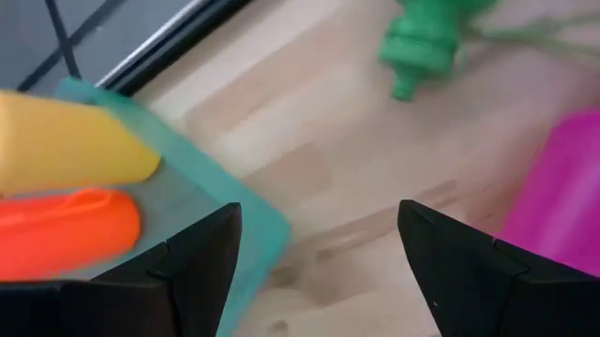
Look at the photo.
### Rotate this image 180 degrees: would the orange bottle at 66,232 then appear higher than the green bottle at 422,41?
Yes.

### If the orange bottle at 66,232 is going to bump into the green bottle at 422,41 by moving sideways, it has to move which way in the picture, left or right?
Right.

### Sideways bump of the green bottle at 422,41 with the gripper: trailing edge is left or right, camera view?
Left.

